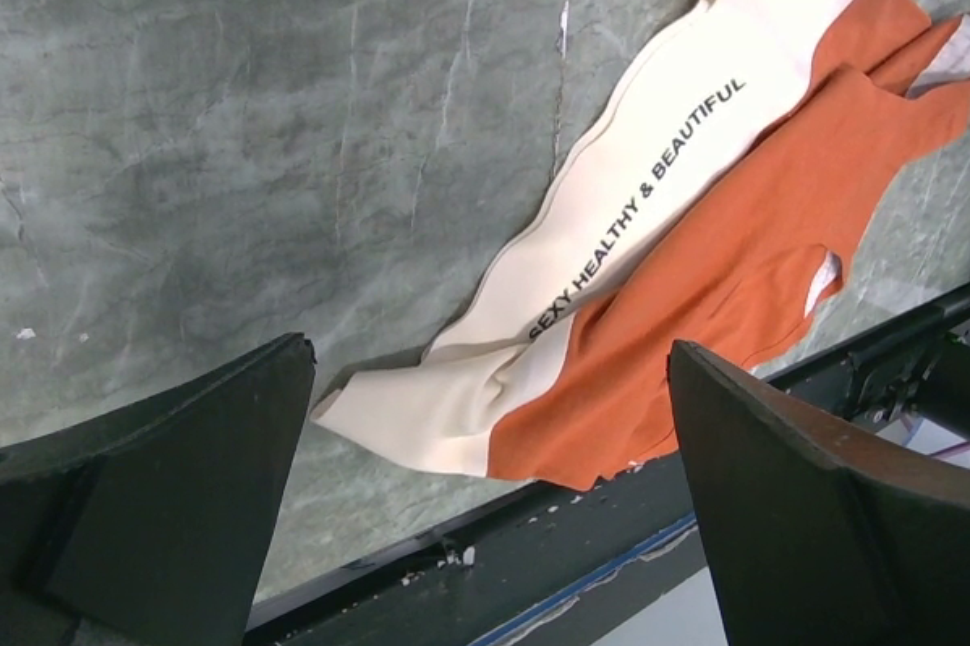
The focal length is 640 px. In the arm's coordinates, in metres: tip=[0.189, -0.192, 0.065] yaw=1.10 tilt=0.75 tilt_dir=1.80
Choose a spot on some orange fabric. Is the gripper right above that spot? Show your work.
Orange fabric: pixel (727, 279)
Where the gripper would land: (386, 270)
Offset right in the image: about 0.147 m
Offset up in the image: about -0.034 m
Image right, in the arm's axes = (cos(yaw), sin(yaw)) = (cos(1.10), sin(1.10)) = (0.454, 0.891)
Image up, in the arm's axes = (-sin(yaw), cos(yaw)) = (-0.891, 0.454)
Move = offset right * image right + offset up * image up = 0.147 * (0.454, 0.891) + (-0.034) * (-0.891, 0.454) = (0.097, 0.116) m
New position = tip + move = (0.189, -0.192) + (0.097, 0.116) = (0.286, -0.076) m
Length of the move = sqrt(0.097^2 + 0.116^2) = 0.151 m
Lined up (within 0.02 m)? 0.151 >= 0.02, so no
